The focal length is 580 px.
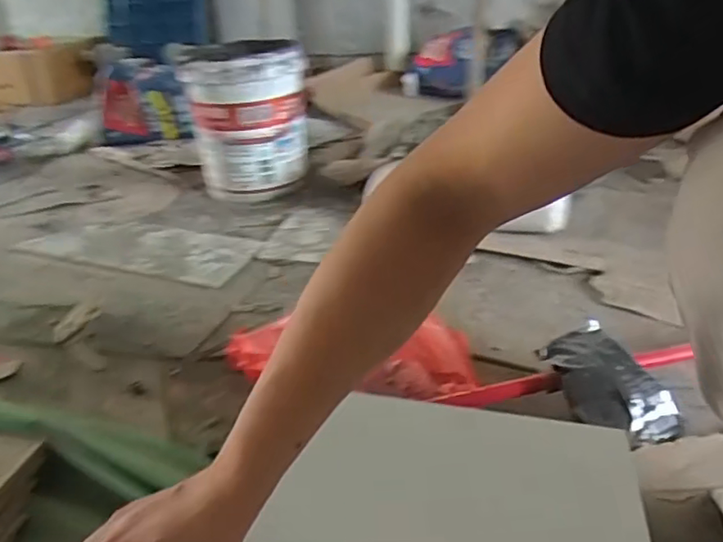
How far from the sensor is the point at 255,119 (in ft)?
4.539

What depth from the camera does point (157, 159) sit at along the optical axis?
1806 mm

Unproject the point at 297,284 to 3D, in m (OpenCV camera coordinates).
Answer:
(-0.124, 0.026, 1.103)

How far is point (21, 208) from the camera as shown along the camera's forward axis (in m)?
1.545

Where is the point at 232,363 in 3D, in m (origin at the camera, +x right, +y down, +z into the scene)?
(-0.196, 0.141, 0.866)

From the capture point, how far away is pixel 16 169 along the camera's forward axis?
5.986 ft

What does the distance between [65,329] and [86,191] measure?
0.780 m

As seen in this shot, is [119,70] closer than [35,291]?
No

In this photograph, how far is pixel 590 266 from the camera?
108.3 centimetres

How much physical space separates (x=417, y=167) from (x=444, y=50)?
2.186 metres

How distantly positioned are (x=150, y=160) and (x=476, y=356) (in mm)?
1354

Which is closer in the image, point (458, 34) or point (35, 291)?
point (35, 291)

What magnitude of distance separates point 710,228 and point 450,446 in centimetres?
37.9

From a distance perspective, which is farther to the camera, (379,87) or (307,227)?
(379,87)

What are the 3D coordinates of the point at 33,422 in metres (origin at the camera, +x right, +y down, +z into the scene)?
(-0.384, 0.177, 0.652)

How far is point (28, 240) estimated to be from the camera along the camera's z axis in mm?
1376

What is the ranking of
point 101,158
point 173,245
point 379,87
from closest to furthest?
1. point 173,245
2. point 101,158
3. point 379,87

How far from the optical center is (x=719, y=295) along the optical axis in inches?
11.36

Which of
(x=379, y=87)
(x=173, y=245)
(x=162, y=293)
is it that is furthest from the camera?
(x=379, y=87)

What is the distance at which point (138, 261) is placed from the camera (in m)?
1.208

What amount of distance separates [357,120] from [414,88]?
49.7cm

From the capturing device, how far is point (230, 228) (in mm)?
1330

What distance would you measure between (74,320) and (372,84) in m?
1.670
